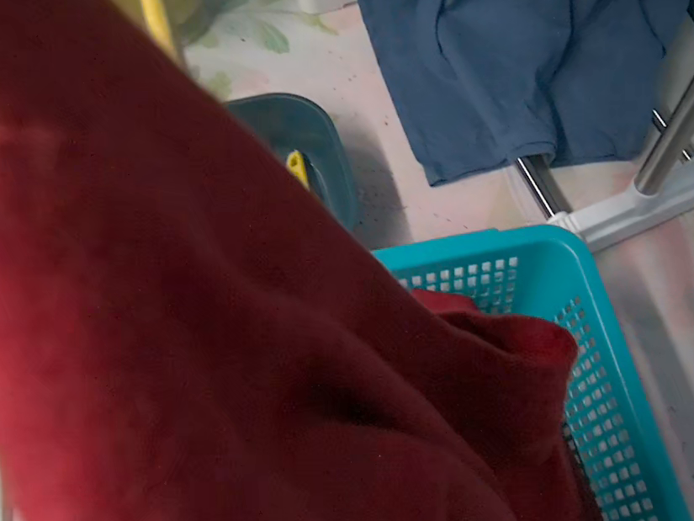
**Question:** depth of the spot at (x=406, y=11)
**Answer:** About 0.587m

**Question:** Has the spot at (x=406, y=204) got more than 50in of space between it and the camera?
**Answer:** No

